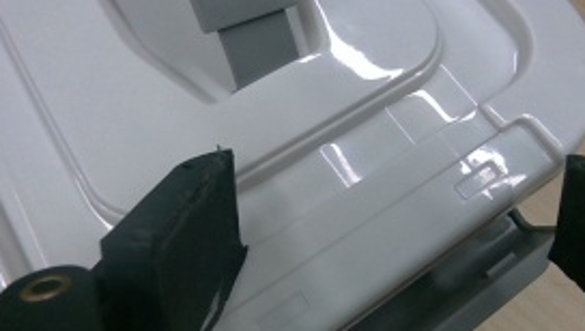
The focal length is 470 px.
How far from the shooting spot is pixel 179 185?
0.267 feet

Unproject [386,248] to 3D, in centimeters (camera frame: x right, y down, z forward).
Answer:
(1.9, 1.7, 9.4)

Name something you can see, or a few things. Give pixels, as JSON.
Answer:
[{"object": "lid", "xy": [353, 108]}, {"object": "grey latch", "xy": [418, 321]}]

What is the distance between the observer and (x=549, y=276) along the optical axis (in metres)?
0.219

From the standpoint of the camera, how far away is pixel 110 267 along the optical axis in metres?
0.068

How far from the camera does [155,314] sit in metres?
0.069

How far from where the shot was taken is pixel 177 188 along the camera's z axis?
0.266 ft

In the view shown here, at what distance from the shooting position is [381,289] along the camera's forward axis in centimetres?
9.1

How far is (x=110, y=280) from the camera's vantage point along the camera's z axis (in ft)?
0.226

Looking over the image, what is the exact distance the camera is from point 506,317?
213 millimetres
